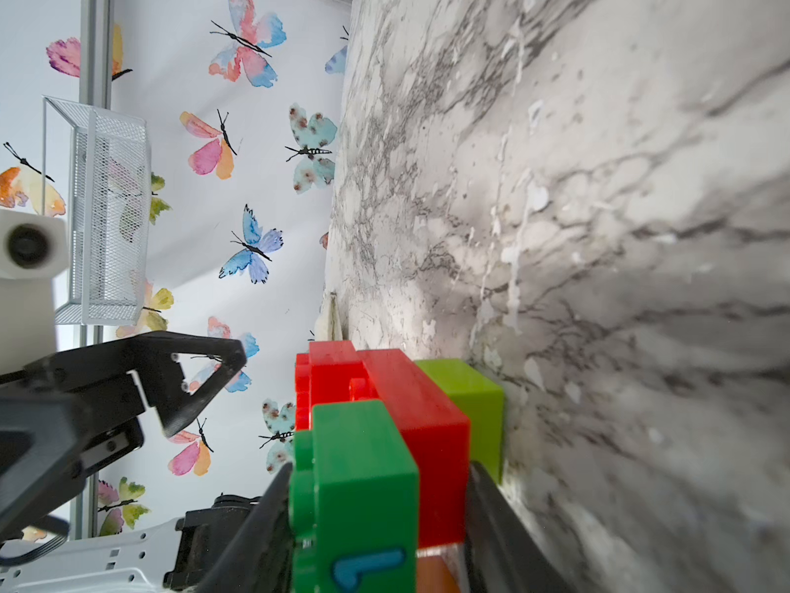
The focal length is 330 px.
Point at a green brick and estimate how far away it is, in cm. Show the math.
Pixel: (353, 487)
Edges: (290, 496), (418, 496)
Apparent span = 418 - 290 = 128 px
Physical span ≈ 2.5 cm
Distance = focal length * physical span / apparent span = 330 * 2.5 / 128 = 6.4 cm
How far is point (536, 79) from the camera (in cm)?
10.4
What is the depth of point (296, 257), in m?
0.677
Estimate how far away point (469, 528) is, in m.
0.082
